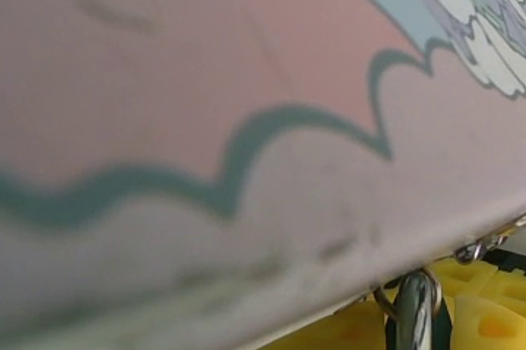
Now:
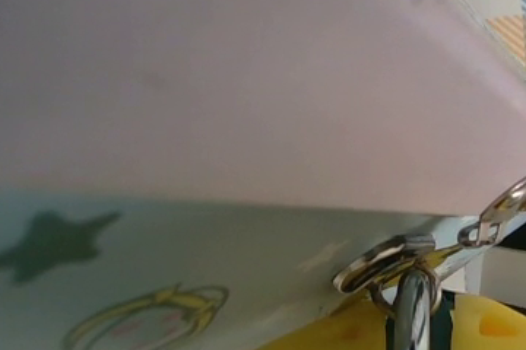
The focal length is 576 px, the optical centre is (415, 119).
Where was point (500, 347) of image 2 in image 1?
on the gripper
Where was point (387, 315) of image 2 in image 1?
on the gripper
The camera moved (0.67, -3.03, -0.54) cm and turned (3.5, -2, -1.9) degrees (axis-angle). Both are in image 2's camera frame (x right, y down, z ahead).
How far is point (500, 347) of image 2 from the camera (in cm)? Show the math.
In image 1: it moves with the camera, so can't triangulate
Estimated depth ~ 7.5 cm
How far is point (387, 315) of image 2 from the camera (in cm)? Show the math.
In image 1: it moves with the camera, so can't triangulate
Estimated depth ~ 8.4 cm
